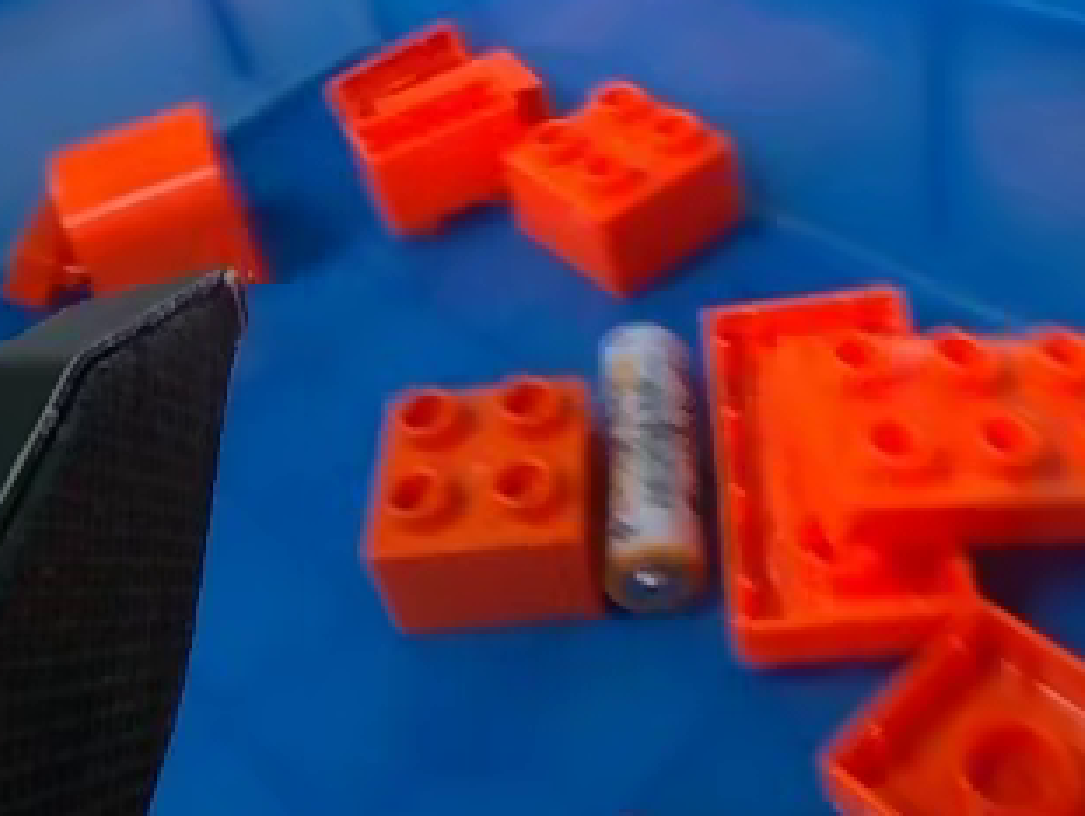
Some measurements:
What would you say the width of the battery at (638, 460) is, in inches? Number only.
0.5
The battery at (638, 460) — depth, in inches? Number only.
8.0
